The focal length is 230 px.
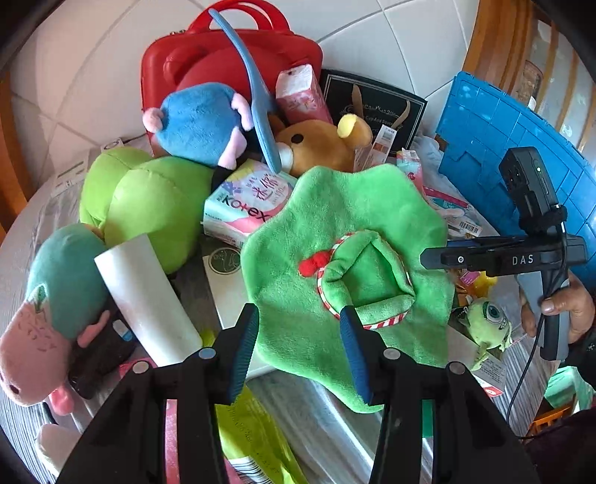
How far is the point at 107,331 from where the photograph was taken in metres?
0.132

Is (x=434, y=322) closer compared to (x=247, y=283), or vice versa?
(x=247, y=283)

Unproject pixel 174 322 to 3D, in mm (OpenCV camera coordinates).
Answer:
(-86, 50, 139)

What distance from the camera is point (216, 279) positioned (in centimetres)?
18.0

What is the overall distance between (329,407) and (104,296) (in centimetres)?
21.3

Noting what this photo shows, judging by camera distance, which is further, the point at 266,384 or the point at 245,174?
the point at 245,174

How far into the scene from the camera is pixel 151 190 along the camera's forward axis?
0.152 m

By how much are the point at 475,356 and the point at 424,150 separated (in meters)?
0.658

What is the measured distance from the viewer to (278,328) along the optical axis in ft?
0.507

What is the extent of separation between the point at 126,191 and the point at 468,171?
61.6 cm

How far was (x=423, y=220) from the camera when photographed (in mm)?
195

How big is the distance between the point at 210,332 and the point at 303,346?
7.9 centimetres

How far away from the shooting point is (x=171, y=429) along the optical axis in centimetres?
10.4

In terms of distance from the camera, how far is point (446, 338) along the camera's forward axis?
0.581 ft

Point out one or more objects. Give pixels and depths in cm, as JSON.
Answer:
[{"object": "brown bear", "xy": [320, 145], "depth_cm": 22.3}, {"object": "green plush cloth", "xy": [349, 241], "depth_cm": 18.9}, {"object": "blue plush", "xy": [200, 123], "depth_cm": 15.2}, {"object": "white roll", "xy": [145, 297], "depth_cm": 12.3}, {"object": "Kotex pack", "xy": [249, 204], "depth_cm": 17.4}, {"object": "Mike toy", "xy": [488, 320], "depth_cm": 17.8}]

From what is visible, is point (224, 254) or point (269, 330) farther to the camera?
point (224, 254)

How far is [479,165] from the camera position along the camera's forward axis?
0.355 meters

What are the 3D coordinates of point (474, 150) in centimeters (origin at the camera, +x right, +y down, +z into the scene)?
(39.0, -22.4, 35.4)
